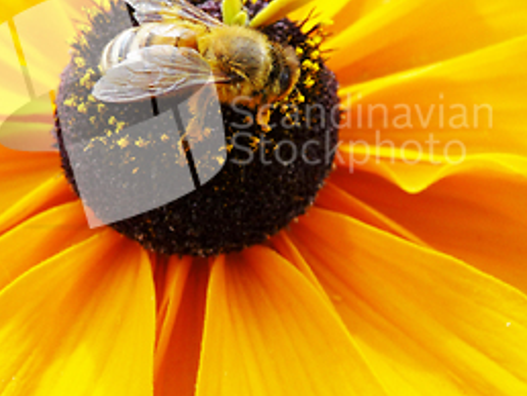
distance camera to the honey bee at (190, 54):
9.2cm
